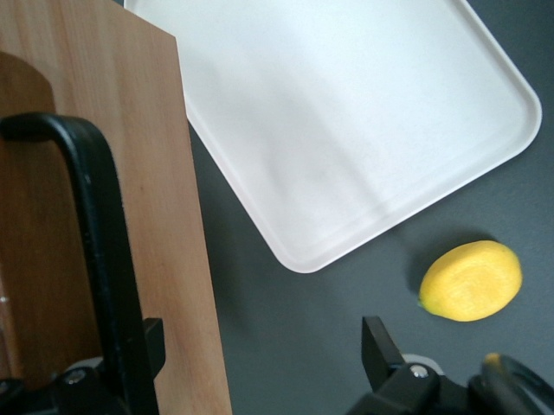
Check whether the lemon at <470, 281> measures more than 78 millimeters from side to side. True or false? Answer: False.
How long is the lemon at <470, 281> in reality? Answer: 85 millimeters.
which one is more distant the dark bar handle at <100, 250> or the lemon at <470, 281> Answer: The lemon.
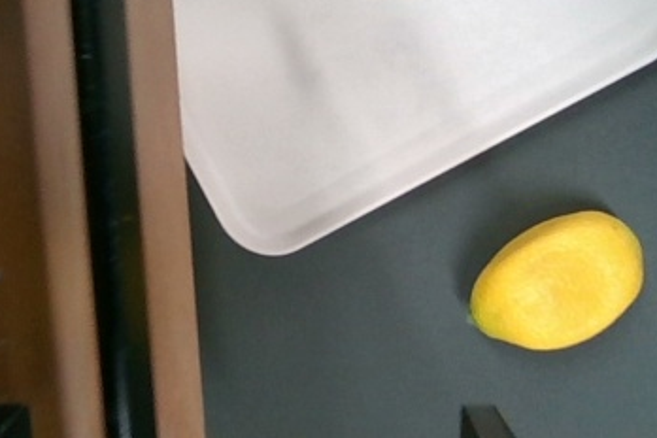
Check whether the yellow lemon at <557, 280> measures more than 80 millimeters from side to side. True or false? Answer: False.
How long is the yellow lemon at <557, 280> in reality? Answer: 87 millimeters.
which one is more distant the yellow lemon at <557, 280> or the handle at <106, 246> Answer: The yellow lemon.
